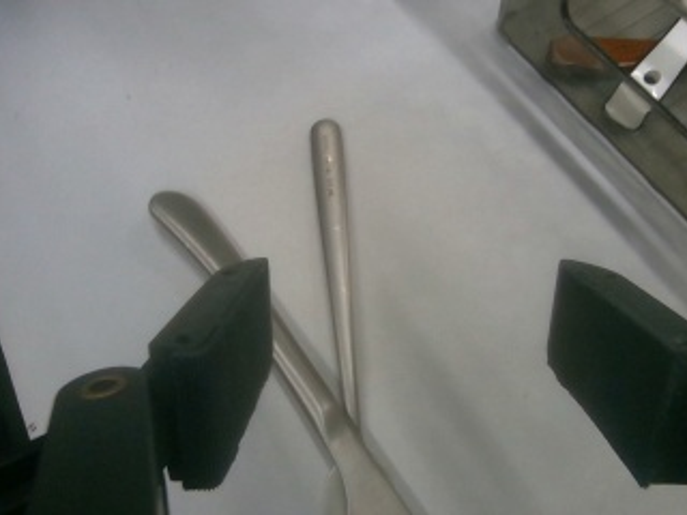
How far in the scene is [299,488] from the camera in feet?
0.51

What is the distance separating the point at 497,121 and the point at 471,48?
0.133 ft

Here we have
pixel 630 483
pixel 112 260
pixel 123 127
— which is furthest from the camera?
pixel 123 127

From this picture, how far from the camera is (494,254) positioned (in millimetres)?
176

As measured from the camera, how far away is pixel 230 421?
0.07m

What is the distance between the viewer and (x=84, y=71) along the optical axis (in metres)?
0.23

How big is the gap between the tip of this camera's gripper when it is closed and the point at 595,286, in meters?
0.04

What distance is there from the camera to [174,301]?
0.18 meters

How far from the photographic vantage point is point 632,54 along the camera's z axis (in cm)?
18.8

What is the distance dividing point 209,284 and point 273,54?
0.537ft

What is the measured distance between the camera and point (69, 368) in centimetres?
17.7

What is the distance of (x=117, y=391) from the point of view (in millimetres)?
65

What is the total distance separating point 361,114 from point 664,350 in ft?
0.53

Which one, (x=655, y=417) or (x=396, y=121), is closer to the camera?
(x=655, y=417)

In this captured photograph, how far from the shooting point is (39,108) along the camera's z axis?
221 mm

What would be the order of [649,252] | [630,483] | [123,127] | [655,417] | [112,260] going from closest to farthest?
[655,417], [630,483], [649,252], [112,260], [123,127]

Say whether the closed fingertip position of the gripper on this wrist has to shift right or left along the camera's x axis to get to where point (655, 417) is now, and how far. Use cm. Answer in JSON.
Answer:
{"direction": "right", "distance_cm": 3.2}

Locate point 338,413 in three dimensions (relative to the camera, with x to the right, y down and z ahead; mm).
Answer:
(-2, 53, 160)

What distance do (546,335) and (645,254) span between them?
51 millimetres

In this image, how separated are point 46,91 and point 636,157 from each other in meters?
0.26

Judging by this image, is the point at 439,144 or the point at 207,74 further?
the point at 207,74

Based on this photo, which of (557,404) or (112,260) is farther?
(112,260)

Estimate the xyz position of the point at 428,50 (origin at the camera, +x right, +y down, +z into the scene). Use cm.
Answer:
(3.9, -9.5, 21.1)

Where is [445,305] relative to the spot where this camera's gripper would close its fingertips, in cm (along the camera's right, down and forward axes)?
(2.3, 1.1, 5.9)

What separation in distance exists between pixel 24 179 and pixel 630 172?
0.834ft

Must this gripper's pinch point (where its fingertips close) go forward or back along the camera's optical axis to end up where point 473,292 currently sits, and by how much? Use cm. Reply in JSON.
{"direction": "forward", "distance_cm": 6.0}

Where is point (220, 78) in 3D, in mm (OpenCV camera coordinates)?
(-56, -82, 217)
